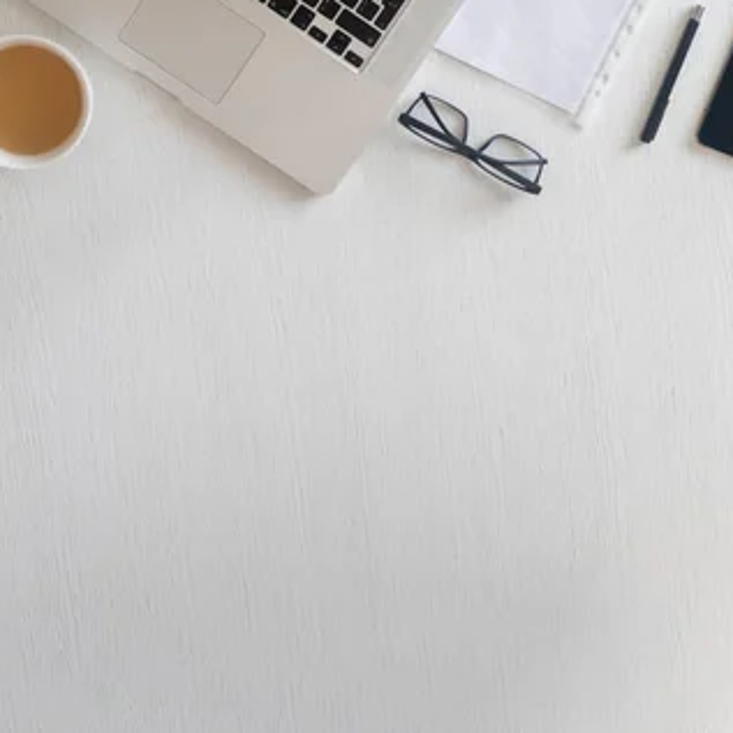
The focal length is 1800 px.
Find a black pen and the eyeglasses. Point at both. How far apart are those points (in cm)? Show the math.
Black pen: pixel (671, 77), depth ≈ 160.5 cm
Eyeglasses: pixel (484, 156), depth ≈ 159.5 cm
Offset across the image ≈ 18.2 cm
Depth offset = 160.5 - 159.5 = 1.0 cm
Distance = √(offset across the image² + depth offset²) = √(18.2² + 1.0²) = 18.2 cm
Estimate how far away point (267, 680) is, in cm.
162.7
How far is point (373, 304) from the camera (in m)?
1.608
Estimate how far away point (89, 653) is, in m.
1.611
